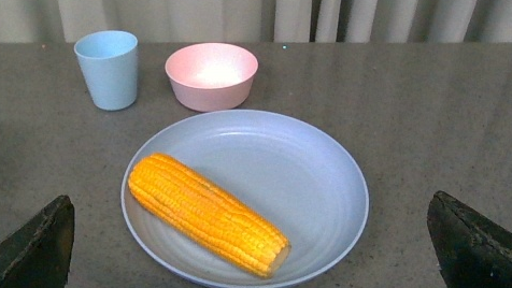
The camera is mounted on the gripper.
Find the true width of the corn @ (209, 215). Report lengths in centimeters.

4.9

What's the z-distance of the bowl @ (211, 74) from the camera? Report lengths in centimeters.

61.3

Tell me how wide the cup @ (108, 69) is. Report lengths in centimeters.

6.8

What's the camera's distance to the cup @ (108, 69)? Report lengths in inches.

20.3

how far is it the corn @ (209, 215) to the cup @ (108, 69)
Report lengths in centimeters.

24.4

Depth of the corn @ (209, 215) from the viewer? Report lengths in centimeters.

35.4

